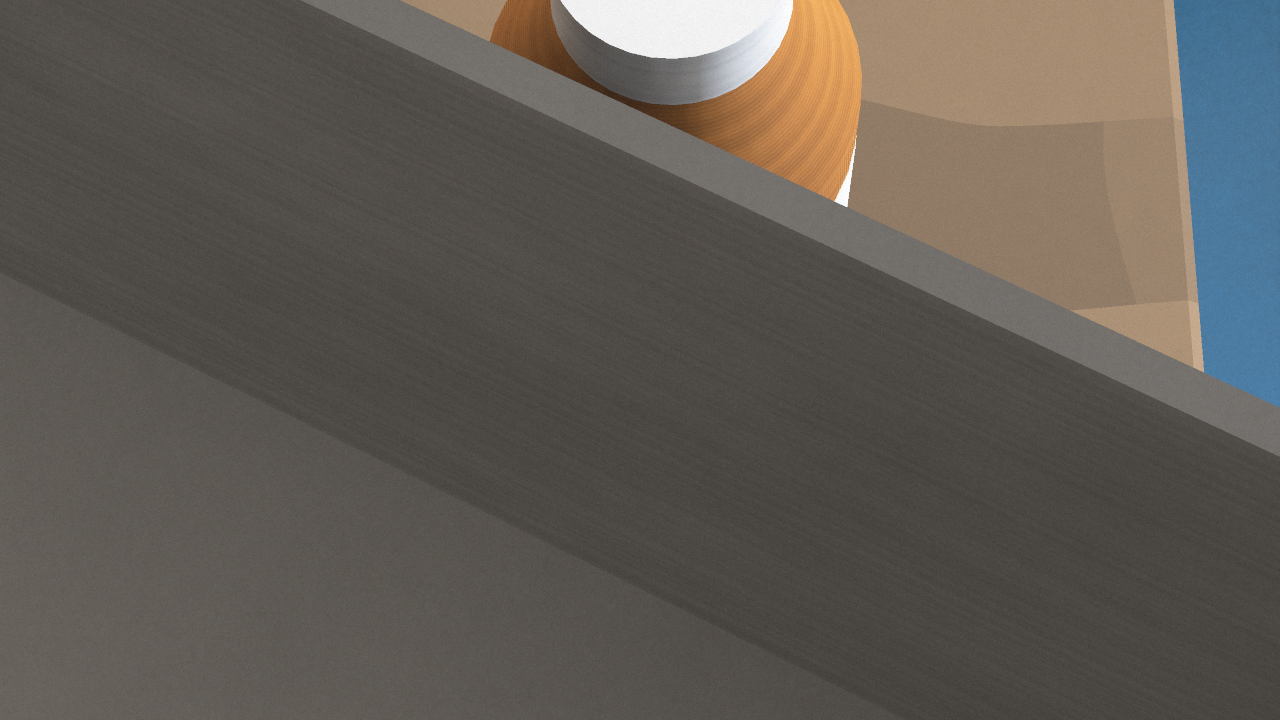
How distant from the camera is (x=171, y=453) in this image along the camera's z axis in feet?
1.466

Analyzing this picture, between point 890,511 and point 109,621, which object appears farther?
point 109,621

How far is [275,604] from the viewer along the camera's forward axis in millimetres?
439

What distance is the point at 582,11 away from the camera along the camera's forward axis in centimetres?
33.8

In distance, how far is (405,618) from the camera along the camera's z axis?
17.22 inches

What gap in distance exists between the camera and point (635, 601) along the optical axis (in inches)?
17.24

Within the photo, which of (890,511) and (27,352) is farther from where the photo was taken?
(27,352)

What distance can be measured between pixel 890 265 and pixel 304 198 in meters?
0.095

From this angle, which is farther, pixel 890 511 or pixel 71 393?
pixel 71 393

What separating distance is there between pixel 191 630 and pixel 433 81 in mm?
170

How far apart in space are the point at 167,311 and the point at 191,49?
0.380ft

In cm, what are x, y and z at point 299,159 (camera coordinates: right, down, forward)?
(-3.9, -2.3, 33.2)

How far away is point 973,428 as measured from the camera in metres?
0.303

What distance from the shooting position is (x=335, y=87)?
305mm

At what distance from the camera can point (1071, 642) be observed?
355 mm

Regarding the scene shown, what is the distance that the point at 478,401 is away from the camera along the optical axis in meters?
0.388

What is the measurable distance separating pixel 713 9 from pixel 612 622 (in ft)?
0.421

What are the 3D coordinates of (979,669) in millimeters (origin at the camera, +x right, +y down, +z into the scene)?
(46, 42, 386)

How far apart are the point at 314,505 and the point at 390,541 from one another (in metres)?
0.013

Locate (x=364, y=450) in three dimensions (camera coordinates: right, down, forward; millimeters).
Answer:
(-43, 14, 445)

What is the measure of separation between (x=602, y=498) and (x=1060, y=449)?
0.117m
